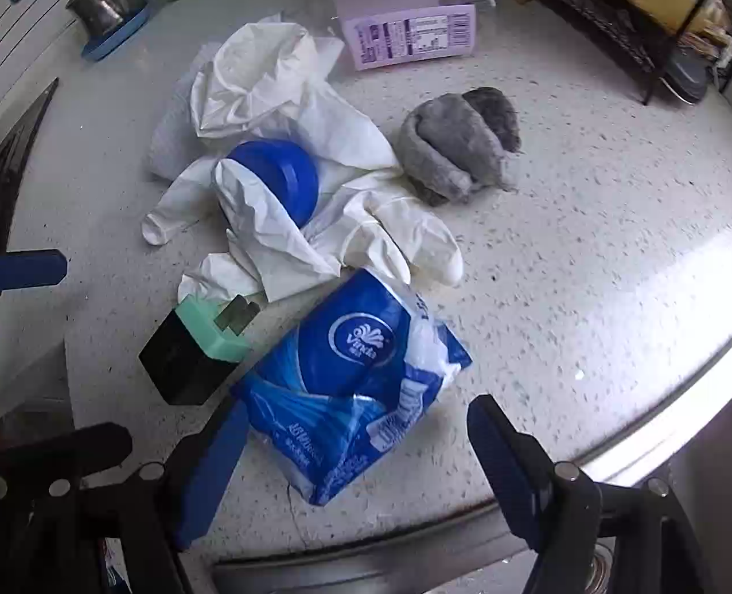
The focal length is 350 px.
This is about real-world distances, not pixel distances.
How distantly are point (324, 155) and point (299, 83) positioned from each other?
0.032 meters

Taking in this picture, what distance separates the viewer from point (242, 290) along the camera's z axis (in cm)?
14.5

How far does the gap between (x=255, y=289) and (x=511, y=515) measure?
127mm

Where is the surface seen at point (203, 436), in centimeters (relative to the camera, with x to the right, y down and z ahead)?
(-4.3, 3.7, 8.0)

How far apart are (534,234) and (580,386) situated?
0.068 metres

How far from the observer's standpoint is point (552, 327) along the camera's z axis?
0.129m

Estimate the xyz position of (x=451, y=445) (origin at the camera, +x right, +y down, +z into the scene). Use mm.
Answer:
(33, 57, 123)

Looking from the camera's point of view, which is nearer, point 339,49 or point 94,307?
point 339,49

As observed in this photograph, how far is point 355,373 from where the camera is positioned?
0.111 m

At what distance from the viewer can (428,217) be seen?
0.136m

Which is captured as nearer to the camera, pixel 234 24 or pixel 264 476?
pixel 264 476

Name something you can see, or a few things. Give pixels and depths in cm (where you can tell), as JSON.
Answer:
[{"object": "steel sink", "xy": [728, 490]}, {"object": "wire rack", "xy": [602, 11]}, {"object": "crumpled blue tissue pack", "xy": [349, 370], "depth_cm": 11.2}, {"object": "purple box", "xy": [407, 31], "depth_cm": 14.3}, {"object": "grey cloth", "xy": [459, 146], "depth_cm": 12.2}, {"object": "stove", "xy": [13, 167]}]

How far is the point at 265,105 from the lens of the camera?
120mm

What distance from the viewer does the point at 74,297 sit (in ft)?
0.586

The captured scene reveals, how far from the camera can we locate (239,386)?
114 mm

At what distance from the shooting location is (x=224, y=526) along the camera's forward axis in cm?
12.7

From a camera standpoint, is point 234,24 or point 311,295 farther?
point 234,24

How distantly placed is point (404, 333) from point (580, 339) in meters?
0.078
